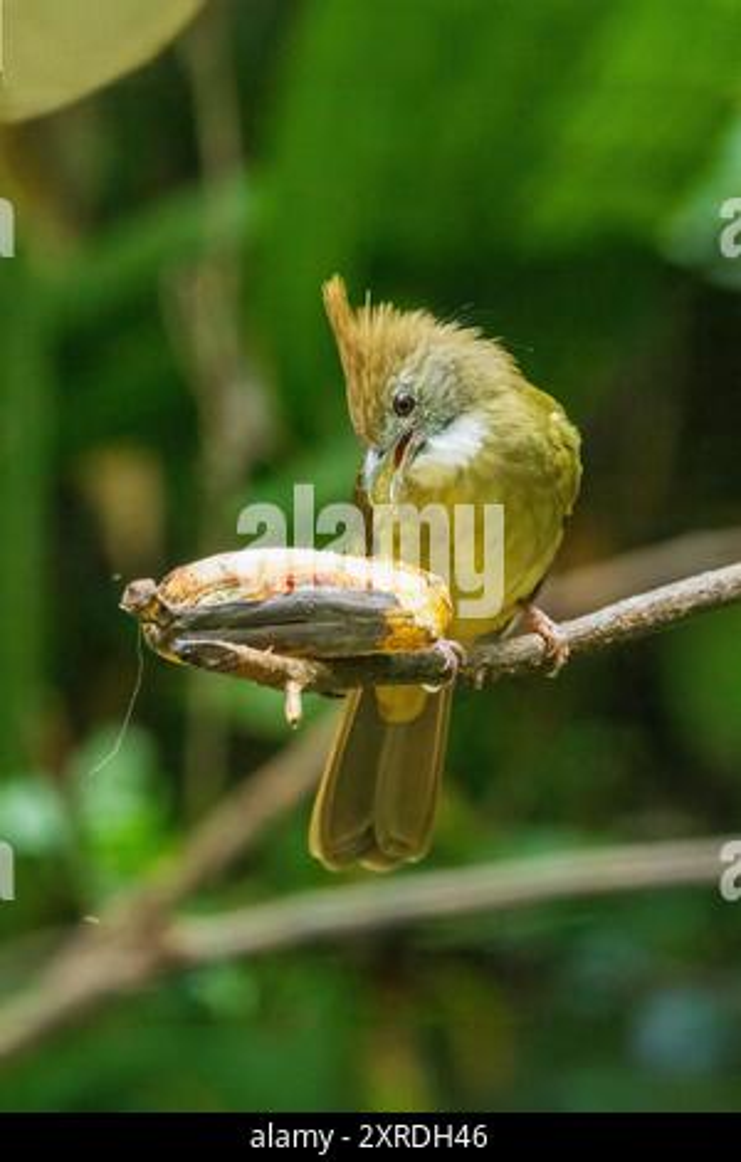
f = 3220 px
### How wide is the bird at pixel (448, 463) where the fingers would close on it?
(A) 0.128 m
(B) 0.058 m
B

